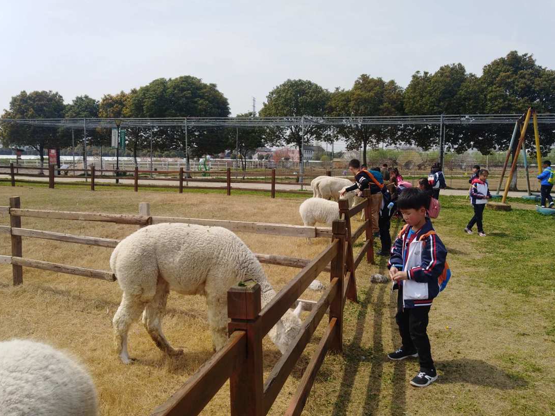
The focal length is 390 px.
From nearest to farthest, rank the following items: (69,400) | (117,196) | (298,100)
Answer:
(69,400) → (117,196) → (298,100)

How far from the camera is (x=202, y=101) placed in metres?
38.0

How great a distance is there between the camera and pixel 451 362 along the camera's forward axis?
155 inches

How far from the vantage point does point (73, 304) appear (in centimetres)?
547

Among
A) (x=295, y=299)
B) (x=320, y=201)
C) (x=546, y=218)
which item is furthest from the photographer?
(x=546, y=218)

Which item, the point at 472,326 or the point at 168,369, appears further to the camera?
the point at 472,326

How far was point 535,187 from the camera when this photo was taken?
23.3m

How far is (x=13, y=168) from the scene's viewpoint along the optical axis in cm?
2169

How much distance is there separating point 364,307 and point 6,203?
13.3 m

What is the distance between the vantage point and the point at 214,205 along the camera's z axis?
13744 millimetres

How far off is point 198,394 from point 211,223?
13.1 feet

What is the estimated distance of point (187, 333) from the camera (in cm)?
461

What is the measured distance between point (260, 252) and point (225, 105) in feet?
115

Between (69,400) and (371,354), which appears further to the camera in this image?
(371,354)

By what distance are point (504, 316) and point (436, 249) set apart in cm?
268

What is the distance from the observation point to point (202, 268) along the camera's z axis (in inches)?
154

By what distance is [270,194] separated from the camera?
1875 cm

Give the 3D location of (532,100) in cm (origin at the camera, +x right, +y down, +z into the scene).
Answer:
(1625, -686, 2451)

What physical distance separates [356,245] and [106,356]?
587 cm

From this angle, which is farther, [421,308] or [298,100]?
[298,100]

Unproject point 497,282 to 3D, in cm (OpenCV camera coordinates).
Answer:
(370, 125, 645)

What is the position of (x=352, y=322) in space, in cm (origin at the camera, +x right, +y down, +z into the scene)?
(96, 146, 491)

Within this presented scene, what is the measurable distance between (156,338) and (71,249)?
5.01 meters
